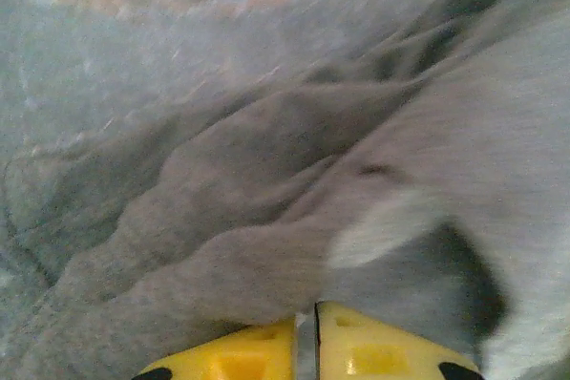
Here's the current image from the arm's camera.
does the gripper's pointing line pass within 2cm of the garment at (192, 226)
Yes or no? no
Quick check: fingertips to the garment, along the approach axis, how far (cm)? A rough figure will do. Tell me briefly. 3cm more.
